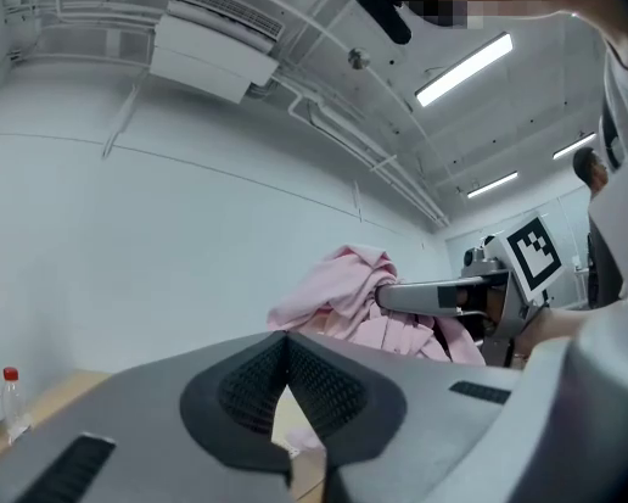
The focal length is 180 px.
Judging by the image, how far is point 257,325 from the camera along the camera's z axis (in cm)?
120.5

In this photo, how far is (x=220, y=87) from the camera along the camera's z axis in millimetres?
1114

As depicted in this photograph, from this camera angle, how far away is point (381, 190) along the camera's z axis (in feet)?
10.66

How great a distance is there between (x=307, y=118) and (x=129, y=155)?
160.4 cm

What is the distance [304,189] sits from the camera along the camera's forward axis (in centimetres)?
185.7

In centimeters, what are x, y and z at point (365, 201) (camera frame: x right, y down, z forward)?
(78.3, -73.8, 268.6)

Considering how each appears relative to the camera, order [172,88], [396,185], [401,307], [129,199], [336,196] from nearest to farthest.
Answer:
[401,307], [129,199], [172,88], [336,196], [396,185]

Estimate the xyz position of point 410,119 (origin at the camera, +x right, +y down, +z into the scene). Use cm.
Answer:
(177.9, -226.6, 267.8)

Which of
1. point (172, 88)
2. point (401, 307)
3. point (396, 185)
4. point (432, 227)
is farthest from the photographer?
point (432, 227)

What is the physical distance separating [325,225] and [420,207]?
111.63 inches

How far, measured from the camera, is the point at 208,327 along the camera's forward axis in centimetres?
98.8

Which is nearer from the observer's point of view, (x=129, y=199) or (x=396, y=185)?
(x=129, y=199)

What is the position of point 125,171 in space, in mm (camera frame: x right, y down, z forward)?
(-1214, -523, 768)

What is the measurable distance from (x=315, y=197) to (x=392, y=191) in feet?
8.01

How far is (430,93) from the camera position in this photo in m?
1.34

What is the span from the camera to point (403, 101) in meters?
1.76

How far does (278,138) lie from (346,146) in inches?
31.15

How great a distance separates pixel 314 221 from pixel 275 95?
1599 mm

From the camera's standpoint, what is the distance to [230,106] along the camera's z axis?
4.821ft

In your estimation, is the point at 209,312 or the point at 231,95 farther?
the point at 231,95

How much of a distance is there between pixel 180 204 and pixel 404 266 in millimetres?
3260

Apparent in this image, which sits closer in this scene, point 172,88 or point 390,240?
point 172,88

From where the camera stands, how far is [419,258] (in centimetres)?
370.9
